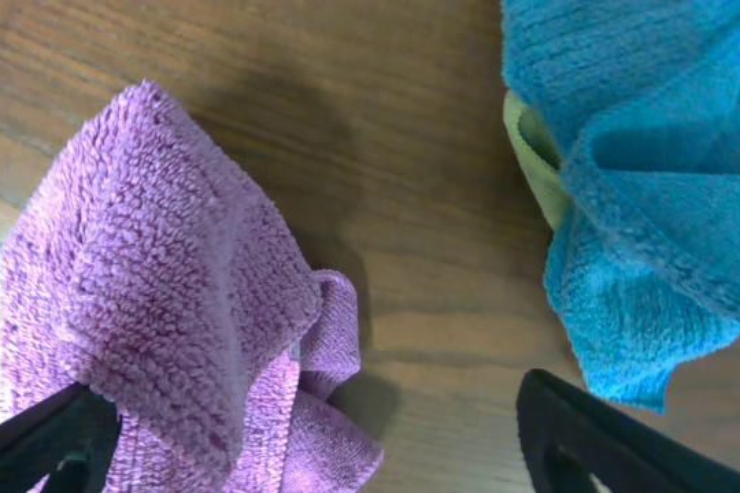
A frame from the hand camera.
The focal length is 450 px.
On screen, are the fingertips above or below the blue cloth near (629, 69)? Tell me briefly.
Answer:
The fingertips appear below the blue cloth near (629, 69) in the frame.
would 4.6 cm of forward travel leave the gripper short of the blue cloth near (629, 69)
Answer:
Yes
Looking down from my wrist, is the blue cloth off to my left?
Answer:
No
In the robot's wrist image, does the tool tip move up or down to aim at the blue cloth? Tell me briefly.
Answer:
Direction: up.
